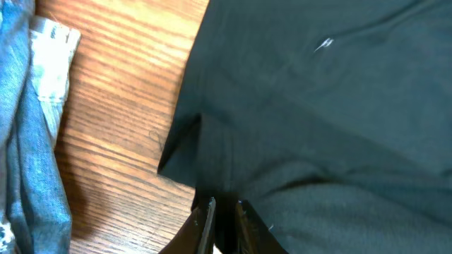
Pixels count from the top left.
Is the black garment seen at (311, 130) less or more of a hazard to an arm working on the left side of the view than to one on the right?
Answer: less
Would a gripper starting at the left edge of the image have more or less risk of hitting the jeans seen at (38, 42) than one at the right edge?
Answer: more
